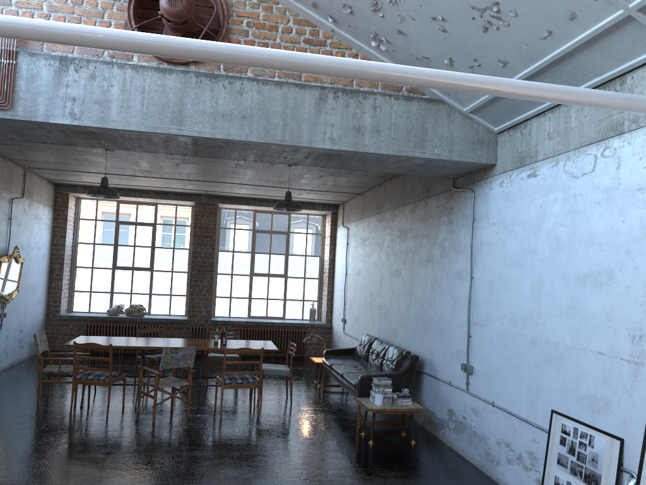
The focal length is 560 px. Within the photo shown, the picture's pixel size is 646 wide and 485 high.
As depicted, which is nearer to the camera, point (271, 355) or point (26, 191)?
point (26, 191)

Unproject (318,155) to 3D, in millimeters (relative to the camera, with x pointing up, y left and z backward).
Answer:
(980, 53, -6322)

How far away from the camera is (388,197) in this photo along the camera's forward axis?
10.2 m

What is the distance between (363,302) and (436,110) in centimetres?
598

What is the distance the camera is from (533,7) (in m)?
4.23

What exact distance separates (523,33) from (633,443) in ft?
10.7

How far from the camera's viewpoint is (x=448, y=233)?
752 cm

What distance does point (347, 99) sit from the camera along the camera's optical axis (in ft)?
19.7

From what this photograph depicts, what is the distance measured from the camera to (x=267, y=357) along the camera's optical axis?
13.6m

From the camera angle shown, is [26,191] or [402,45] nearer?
[402,45]

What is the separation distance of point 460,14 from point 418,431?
5.40m

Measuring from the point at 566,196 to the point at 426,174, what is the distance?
233 cm

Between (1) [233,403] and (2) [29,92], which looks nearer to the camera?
(2) [29,92]

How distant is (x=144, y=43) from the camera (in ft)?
8.24

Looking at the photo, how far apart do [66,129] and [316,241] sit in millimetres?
9878

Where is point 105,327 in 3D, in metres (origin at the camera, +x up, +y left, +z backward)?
(-1.98, 5.10, -13.08)

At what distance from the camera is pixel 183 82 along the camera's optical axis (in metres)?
5.68

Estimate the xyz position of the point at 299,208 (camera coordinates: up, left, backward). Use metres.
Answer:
(0.56, 0.39, -9.32)

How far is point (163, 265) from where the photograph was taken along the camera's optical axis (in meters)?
14.4

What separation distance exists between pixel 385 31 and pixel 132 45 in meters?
3.60

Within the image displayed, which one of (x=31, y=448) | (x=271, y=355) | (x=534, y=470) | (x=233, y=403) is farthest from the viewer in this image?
(x=271, y=355)

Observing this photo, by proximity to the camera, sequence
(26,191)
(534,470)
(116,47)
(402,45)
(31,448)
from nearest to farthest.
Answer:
(116,47) < (534,470) < (402,45) < (31,448) < (26,191)

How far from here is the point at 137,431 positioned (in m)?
7.06
